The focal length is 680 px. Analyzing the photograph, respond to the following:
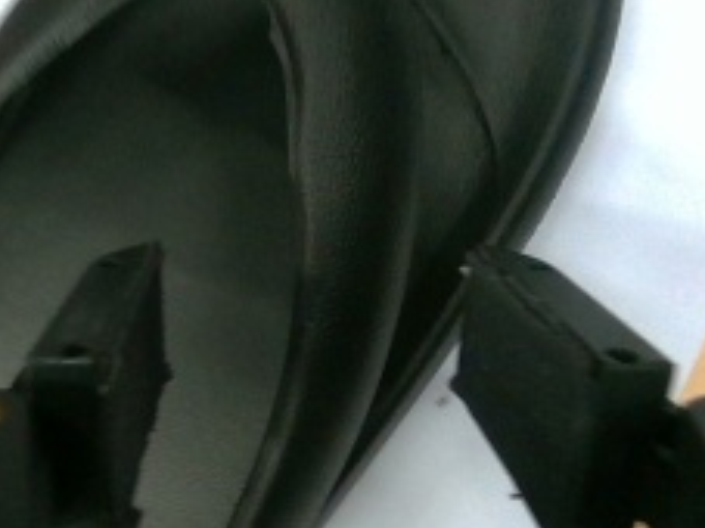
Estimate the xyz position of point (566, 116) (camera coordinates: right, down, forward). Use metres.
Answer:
(0.043, -0.030, 0.147)

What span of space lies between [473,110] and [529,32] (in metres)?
0.019

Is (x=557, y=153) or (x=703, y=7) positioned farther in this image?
(x=703, y=7)

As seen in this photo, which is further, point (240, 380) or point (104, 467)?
point (240, 380)

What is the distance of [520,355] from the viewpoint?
0.089 metres

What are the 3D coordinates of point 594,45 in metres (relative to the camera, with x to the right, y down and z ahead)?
(0.049, -0.045, 0.147)

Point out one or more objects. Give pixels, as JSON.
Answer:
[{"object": "slipper", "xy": [212, 128]}]

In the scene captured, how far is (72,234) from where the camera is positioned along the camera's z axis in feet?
0.451

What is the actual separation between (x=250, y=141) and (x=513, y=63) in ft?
0.187

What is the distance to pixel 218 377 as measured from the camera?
13.9 centimetres

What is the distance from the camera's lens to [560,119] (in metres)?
0.147

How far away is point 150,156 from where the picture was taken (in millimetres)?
140

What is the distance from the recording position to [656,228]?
0.171 metres

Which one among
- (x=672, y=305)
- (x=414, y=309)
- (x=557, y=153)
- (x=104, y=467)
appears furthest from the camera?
(x=672, y=305)

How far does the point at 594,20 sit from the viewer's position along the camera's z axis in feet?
0.481

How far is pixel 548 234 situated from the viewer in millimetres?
169

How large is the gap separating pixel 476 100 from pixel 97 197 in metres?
0.083
